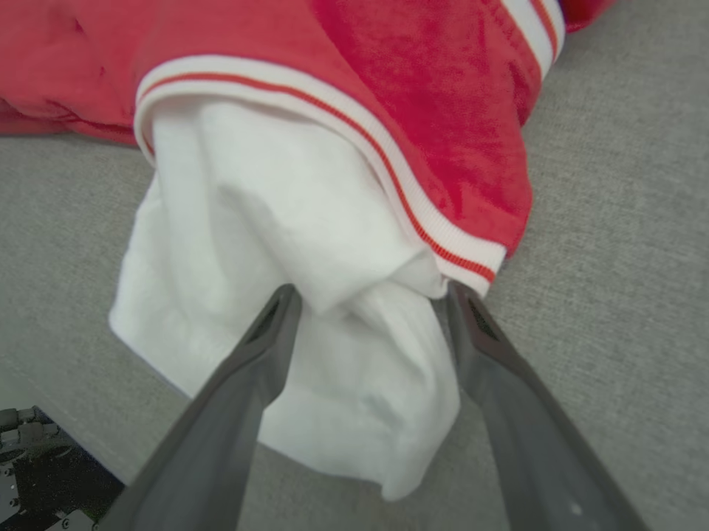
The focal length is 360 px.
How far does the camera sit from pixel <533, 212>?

Approx. 11.6 centimetres

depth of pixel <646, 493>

Approx. 8.9 centimetres

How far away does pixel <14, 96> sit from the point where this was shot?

Approx. 15.9 centimetres

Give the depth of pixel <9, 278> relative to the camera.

Approx. 16.3 centimetres

